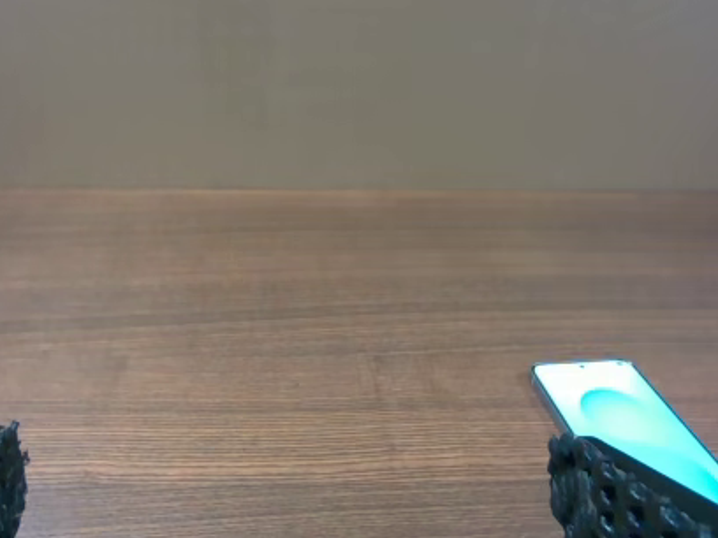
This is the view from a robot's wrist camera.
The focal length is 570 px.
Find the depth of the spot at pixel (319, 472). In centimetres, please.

30.6

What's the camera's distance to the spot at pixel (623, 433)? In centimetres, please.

34.1

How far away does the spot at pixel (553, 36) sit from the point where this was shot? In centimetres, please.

58.7

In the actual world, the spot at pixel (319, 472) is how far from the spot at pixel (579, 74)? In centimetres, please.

50.1

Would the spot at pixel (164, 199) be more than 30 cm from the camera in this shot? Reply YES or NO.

YES

